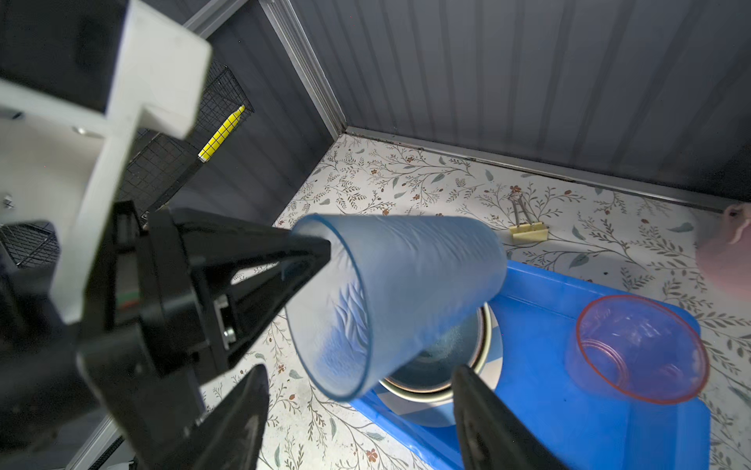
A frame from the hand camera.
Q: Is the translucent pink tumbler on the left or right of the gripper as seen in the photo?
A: right
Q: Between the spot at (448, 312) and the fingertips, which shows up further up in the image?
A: the spot at (448, 312)
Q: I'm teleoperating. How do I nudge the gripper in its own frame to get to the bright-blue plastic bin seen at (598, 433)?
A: right: 27.9 centimeters, down: 25.0 centimeters and forward: 10.9 centimeters
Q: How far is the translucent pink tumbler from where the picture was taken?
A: 28.5 centimeters
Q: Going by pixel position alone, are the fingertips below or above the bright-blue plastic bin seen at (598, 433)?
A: above
